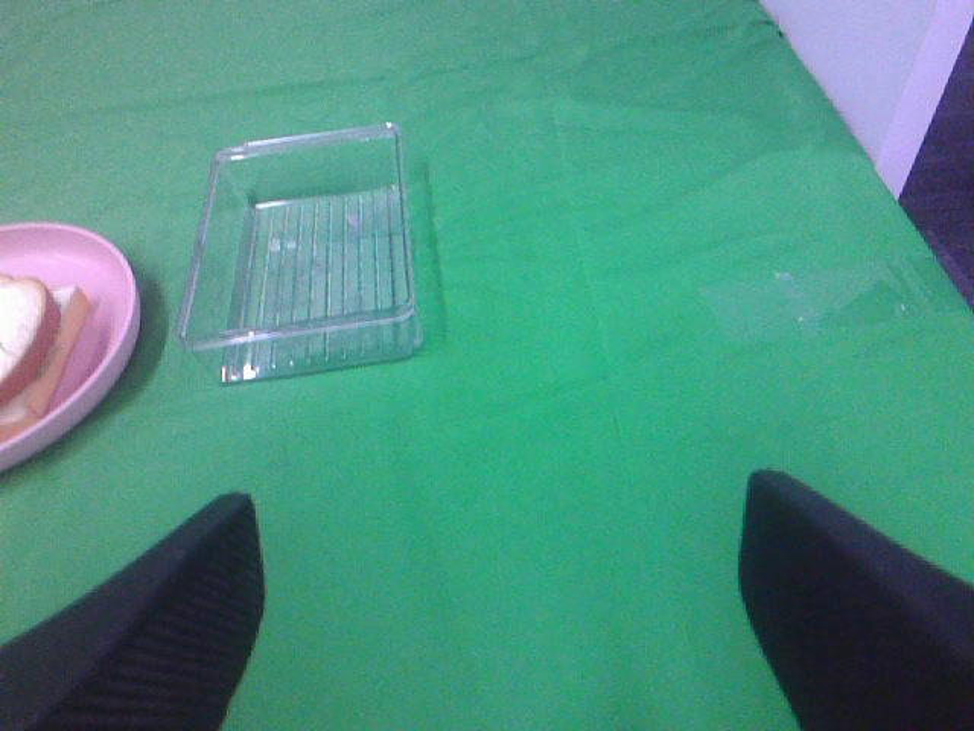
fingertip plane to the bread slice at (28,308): 13.2 inches
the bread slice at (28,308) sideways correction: Left 10.4 inches
